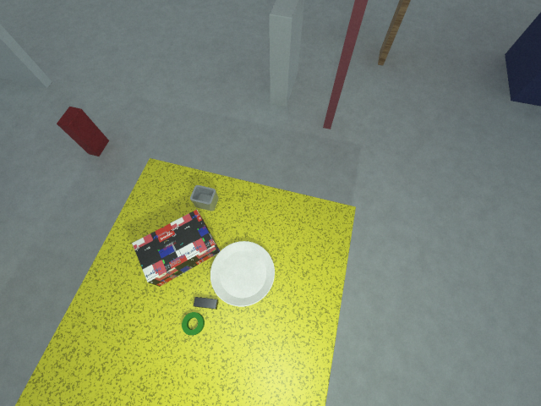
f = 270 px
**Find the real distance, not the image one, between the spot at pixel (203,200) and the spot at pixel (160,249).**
around 23.3 centimeters

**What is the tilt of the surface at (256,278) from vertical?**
around 90 degrees

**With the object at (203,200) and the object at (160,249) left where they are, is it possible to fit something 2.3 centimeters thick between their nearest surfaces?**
yes

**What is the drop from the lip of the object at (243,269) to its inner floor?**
around 1.9 centimeters

